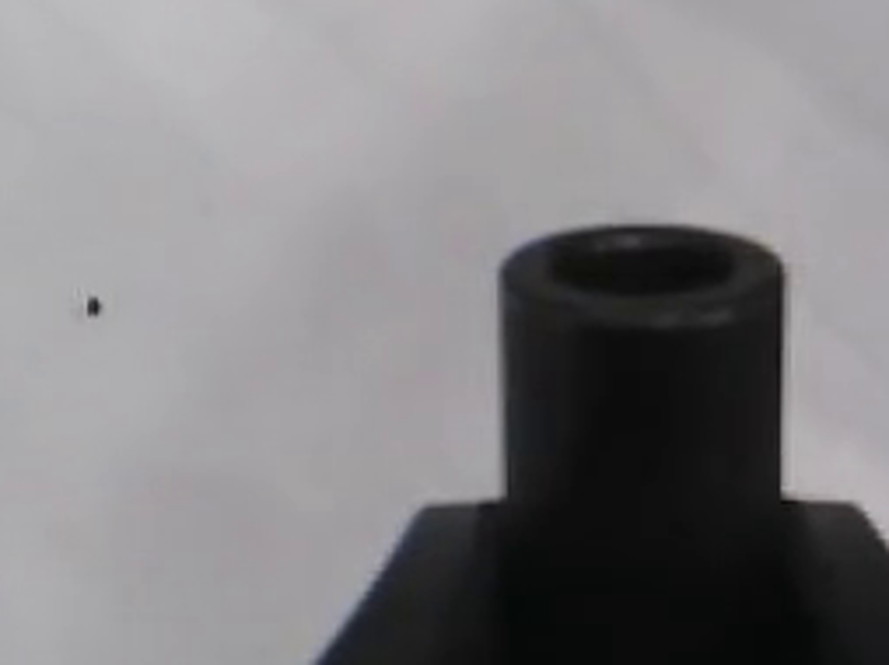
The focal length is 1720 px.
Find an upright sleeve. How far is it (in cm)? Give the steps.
Pixel: (645, 544)
Opposite edges: (502, 525), (785, 525)
Size in pixels = 785 - 502 = 283 px
Real size ≈ 1.8 cm
Distance = focal length × real size / size in pixels = 1720 × 1.8 / 283 = 10.9 cm
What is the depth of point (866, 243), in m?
0.497
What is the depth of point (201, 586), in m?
0.295
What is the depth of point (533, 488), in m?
0.107
